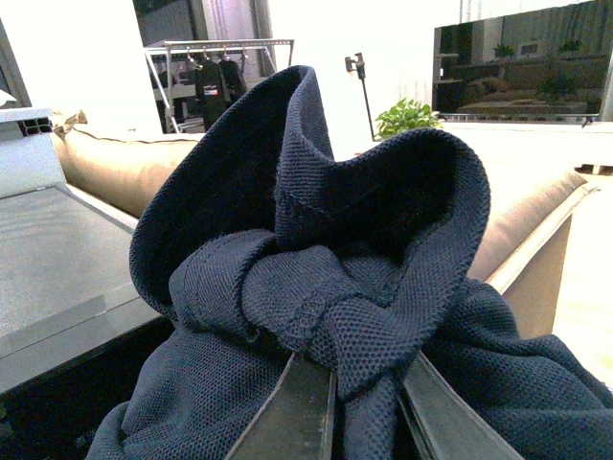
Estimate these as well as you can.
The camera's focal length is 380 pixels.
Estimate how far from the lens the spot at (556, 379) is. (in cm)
8.8 centimeters.
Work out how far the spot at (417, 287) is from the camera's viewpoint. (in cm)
7.2 centimeters.
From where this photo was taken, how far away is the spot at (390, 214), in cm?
8.8 centimeters.
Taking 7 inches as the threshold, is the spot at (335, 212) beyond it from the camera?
No.
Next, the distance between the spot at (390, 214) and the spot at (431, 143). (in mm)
20 millimeters.
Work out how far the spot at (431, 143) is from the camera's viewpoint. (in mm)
73 millimeters.
